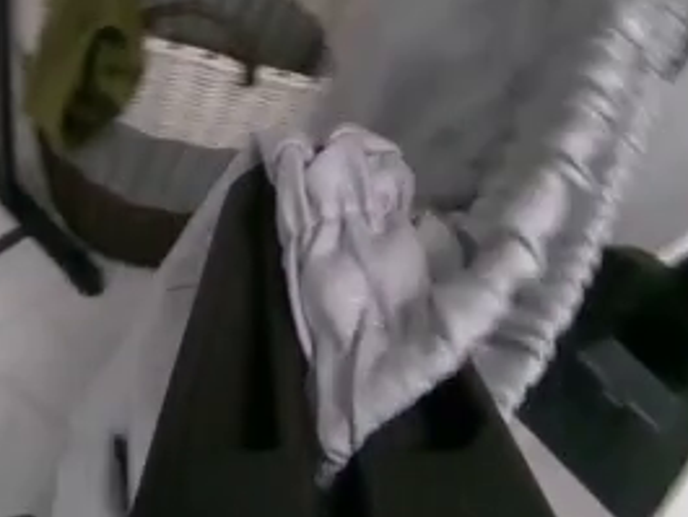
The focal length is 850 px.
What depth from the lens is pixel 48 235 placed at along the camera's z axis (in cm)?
115.7

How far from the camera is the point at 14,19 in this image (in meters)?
0.886

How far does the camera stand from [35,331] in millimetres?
1112

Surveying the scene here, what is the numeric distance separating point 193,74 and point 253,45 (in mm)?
385

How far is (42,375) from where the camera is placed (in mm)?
1089

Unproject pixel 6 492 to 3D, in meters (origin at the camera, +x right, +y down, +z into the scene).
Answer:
(-0.415, 0.290, 1.009)

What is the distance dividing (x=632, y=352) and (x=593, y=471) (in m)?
0.111

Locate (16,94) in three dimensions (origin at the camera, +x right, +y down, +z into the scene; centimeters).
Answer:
(-44.3, -22.2, 109.0)

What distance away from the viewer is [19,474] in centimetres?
102.4

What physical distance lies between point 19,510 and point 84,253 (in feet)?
1.169

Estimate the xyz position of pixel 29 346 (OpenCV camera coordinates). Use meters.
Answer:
(-0.423, 0.121, 1.101)

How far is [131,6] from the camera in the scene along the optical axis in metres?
0.765

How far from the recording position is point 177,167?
0.973 m

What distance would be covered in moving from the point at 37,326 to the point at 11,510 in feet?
0.804

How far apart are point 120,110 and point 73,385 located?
0.433m

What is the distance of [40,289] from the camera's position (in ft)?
3.747

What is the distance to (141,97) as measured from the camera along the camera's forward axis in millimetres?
860
